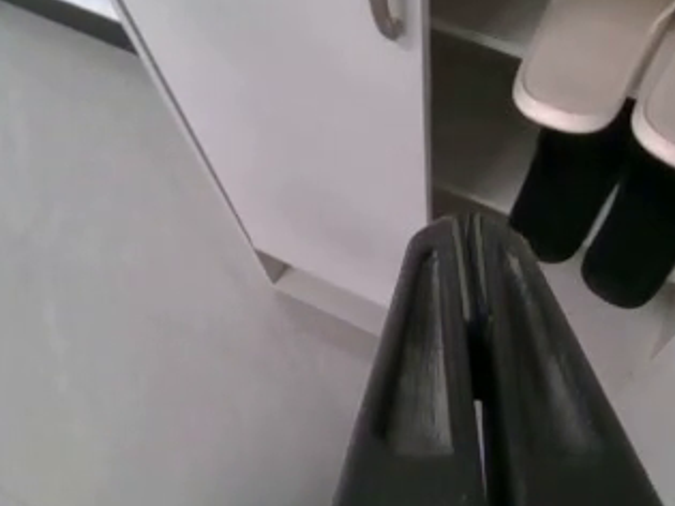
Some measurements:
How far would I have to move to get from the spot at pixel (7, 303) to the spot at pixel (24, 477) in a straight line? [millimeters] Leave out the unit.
269
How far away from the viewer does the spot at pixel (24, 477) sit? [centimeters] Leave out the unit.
100.7
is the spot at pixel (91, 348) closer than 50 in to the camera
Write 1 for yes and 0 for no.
1
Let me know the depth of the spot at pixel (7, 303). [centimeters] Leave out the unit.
112.3
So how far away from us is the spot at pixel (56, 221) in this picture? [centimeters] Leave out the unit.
117.6
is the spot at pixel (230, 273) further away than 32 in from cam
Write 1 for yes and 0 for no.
1
